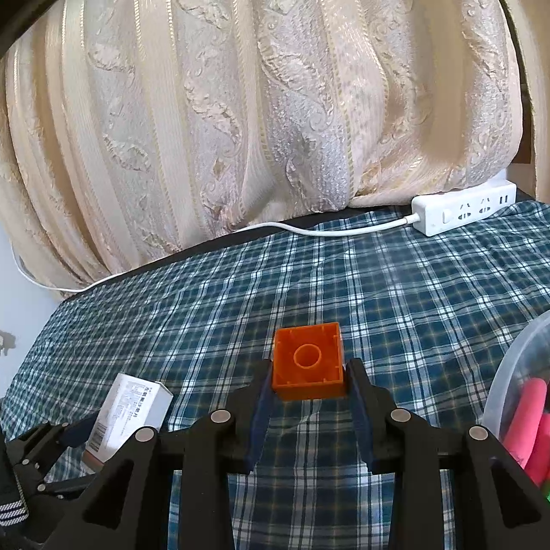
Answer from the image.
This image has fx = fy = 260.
the orange toy brick located at <307, 354> how wide
(1) 31mm (2) 8mm (3) 16mm (4) 4mm
(1)
Guess how far the orange toy brick located at <307, 354> is from the lens.
(1) 69mm (2) 117mm (3) 336mm (4) 198mm
(2)
Quick one: depth of the white power strip located at <457, 208>?
(1) 280mm (2) 507mm
(1)
How far is the white power strip located at <457, 208> located from the orange toy brick located at <307, 354>?
(1) 163mm (2) 280mm
(2)
